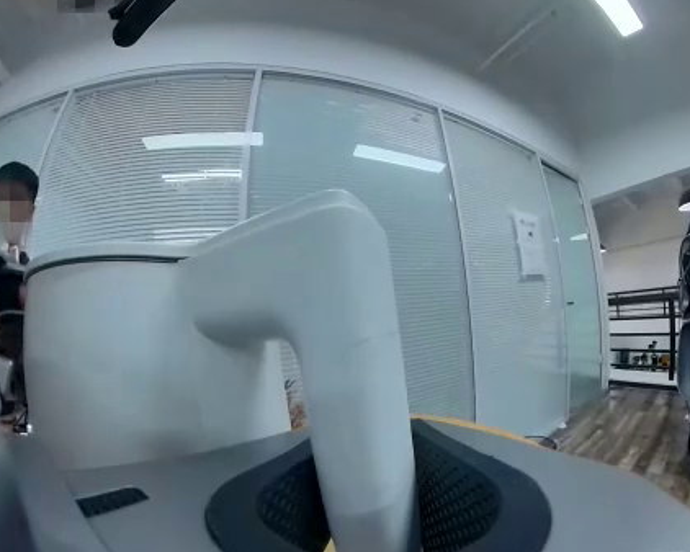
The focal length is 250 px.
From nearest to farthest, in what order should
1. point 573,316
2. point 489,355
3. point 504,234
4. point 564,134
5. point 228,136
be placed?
point 228,136
point 489,355
point 504,234
point 573,316
point 564,134

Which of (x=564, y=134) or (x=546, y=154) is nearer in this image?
(x=546, y=154)

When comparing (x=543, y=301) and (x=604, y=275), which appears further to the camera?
(x=604, y=275)

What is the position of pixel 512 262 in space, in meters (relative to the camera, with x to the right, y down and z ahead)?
(1.046, -0.104, 1.336)

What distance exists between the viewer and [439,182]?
125.8 centimetres

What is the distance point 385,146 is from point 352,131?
0.598 feet

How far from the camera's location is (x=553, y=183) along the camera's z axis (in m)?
1.67

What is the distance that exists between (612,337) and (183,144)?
4.26 meters

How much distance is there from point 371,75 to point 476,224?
3.581ft

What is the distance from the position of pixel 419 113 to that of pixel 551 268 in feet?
4.75

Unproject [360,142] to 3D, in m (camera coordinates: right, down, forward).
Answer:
(0.063, -0.665, 1.161)

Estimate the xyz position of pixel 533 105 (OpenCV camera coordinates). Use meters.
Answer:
(1.843, -1.821, 1.821)

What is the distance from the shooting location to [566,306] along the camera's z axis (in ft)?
4.82

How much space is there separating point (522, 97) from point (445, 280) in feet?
7.41

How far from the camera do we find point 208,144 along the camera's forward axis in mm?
960

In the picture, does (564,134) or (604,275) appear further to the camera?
(564,134)

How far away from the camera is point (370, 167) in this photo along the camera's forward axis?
45.40 inches

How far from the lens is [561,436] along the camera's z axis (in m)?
1.12

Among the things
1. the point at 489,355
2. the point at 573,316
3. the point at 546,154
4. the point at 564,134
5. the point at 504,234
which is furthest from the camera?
the point at 564,134

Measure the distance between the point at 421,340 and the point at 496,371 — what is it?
567 millimetres

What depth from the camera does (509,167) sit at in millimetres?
1485

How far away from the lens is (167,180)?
0.90 metres

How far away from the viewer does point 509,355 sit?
122.4 centimetres
